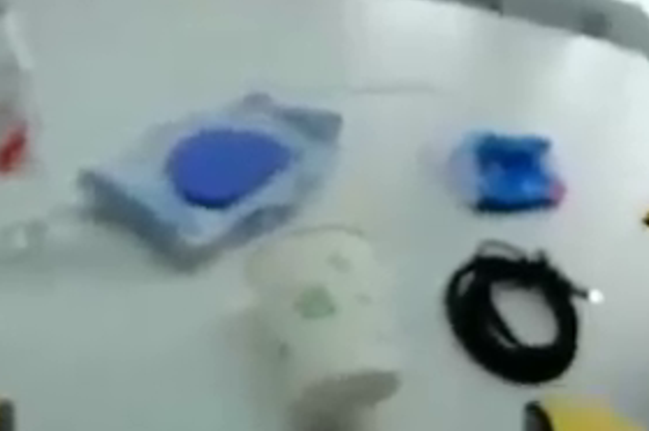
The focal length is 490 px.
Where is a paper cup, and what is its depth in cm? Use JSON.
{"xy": [318, 281], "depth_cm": 22.9}
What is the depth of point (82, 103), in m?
0.455
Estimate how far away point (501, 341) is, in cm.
27.0
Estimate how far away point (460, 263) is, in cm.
34.2
